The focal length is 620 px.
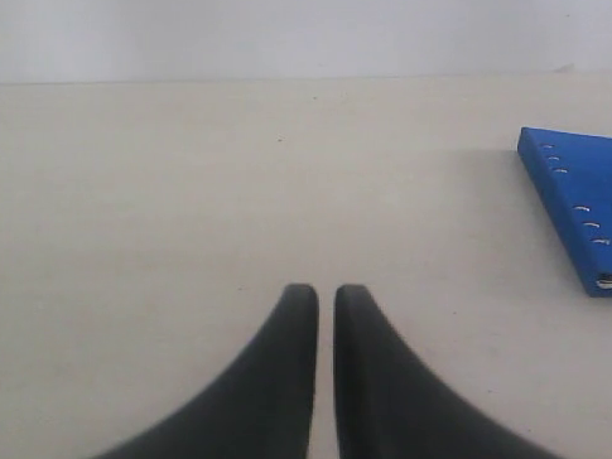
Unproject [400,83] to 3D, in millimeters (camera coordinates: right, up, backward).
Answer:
(105, 162, -677)

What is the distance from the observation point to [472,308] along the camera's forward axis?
38.8 centimetres

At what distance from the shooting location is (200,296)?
40.0cm

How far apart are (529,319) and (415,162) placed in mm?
199

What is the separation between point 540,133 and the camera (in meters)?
0.544

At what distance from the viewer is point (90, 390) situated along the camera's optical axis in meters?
0.344

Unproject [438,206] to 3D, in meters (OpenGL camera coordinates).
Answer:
(0.103, 0.018, -0.480)

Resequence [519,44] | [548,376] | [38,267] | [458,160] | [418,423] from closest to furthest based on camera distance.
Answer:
[418,423]
[548,376]
[38,267]
[458,160]
[519,44]

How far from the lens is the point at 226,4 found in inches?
25.06

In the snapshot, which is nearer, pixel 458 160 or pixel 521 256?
pixel 521 256

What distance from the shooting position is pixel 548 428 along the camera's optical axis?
319 millimetres

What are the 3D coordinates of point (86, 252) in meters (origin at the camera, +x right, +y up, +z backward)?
(-0.150, -0.015, -0.438)

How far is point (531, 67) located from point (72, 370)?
58.7cm

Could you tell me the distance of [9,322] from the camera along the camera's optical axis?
0.386 meters

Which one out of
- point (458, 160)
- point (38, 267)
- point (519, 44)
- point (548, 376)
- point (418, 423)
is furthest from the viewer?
point (519, 44)

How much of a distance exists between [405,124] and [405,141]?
0.036 m

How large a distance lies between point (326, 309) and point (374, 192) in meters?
0.396

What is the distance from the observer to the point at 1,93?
25.78 inches

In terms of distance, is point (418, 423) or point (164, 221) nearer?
point (418, 423)

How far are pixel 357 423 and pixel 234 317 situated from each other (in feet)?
1.050

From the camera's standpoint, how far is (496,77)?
68.9 centimetres

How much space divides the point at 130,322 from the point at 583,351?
10.44 inches

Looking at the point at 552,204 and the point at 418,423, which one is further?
the point at 552,204
